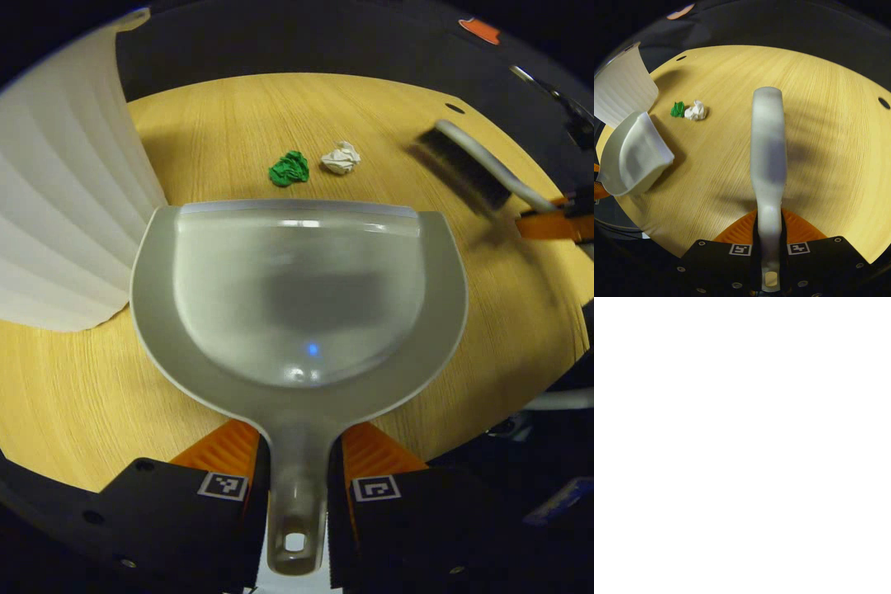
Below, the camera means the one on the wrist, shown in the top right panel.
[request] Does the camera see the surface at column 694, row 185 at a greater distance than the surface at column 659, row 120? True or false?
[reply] false
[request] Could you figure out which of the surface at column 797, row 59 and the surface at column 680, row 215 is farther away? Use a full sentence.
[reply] Of the surface at column 797, row 59 and the surface at column 680, row 215, the more distant from the viewpoint is the surface at column 797, row 59.
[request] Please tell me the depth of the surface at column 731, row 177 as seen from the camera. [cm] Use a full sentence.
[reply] The camera's distance to the surface at column 731, row 177 comes out to 16.7 cm.
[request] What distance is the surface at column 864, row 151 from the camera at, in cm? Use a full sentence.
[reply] From the viewpoint of this photo, the surface at column 864, row 151 is 14.9 cm away.
